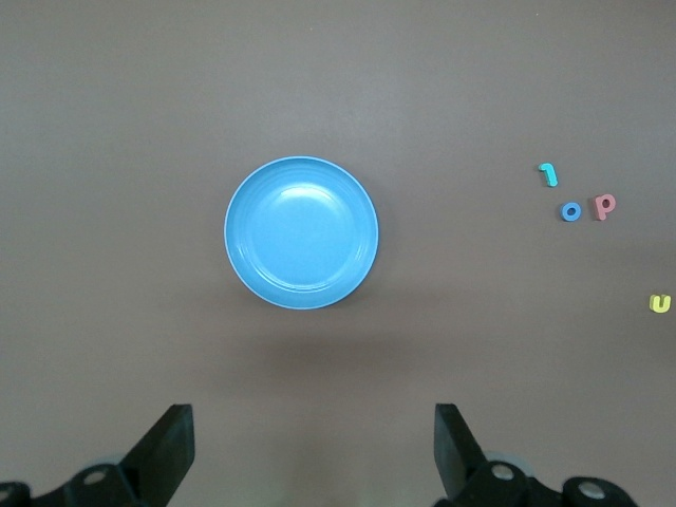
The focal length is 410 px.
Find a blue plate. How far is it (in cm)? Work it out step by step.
Position in the image: (300, 232)
Opposite edges: (224, 233), (378, 233)
Size in the image = 378 - 224 = 154 px
True size ≈ 19.8 cm
Depth = focal length · true size / size in the image = 410 · 19.8 / 154 = 52.7 cm
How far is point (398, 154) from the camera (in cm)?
53.4
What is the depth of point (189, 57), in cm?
51.5
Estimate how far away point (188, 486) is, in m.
0.60
